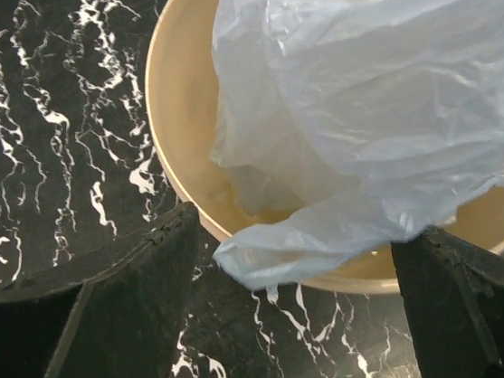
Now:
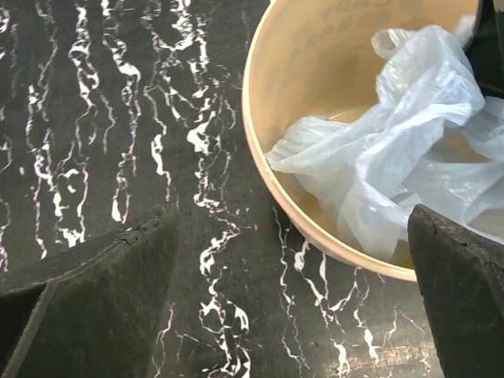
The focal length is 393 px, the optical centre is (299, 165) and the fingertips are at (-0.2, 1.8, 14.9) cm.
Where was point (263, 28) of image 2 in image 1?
[162, 33]
